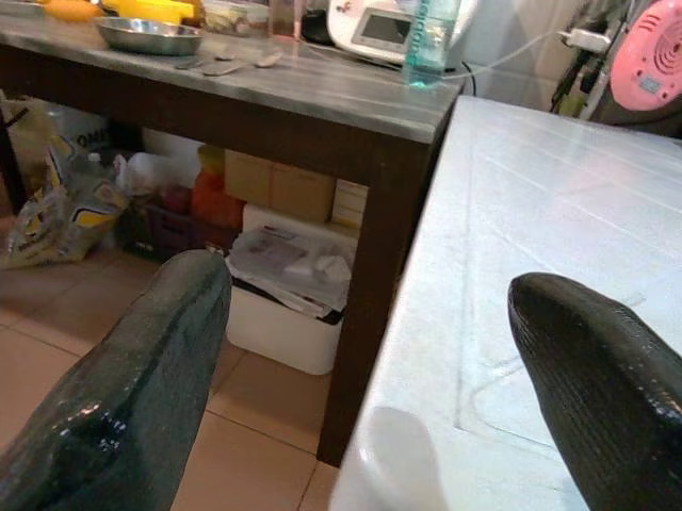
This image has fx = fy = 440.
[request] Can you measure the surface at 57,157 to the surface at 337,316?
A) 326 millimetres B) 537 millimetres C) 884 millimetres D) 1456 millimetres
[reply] C)
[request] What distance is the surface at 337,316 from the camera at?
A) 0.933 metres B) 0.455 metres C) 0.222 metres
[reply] A)
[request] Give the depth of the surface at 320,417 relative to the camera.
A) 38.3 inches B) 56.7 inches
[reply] A)
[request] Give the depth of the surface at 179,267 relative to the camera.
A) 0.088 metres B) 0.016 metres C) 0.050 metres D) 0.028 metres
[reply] A)
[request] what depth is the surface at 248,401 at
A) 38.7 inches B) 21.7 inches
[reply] A)
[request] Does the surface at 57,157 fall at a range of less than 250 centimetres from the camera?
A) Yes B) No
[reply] A)
